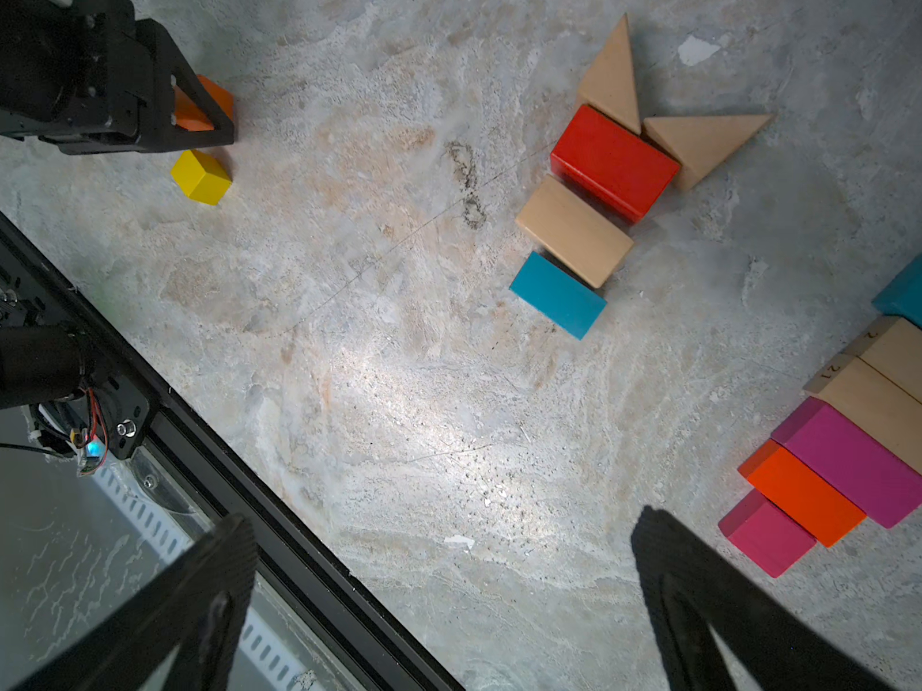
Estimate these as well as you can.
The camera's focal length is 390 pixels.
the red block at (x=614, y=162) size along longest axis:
5.9 cm
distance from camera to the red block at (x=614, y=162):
20.7 cm
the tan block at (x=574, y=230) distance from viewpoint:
21.3 cm
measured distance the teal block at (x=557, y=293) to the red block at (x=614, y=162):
7.0 cm
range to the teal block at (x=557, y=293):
22.4 cm
